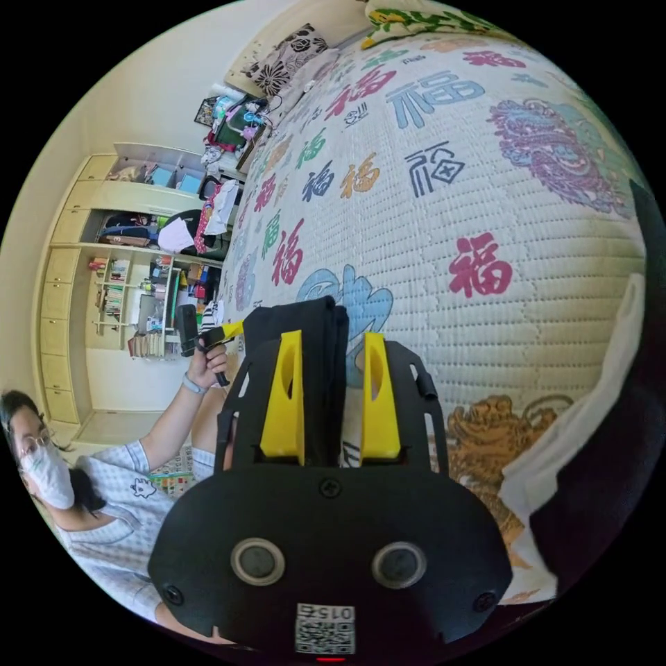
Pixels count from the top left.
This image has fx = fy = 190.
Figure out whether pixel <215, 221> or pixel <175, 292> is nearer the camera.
Pixel <215, 221>
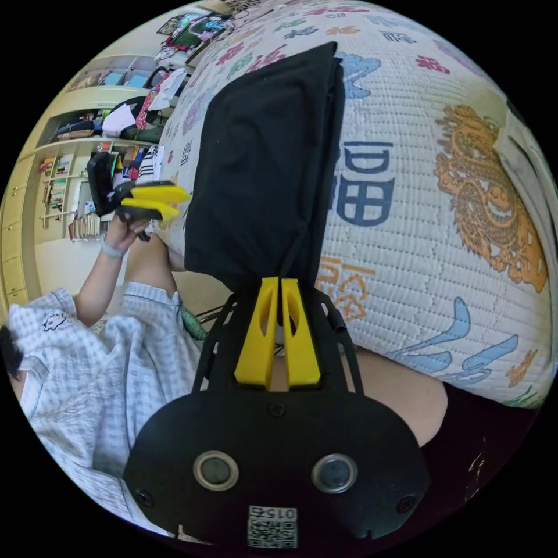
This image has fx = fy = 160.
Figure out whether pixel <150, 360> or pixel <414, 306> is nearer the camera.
Pixel <414, 306>
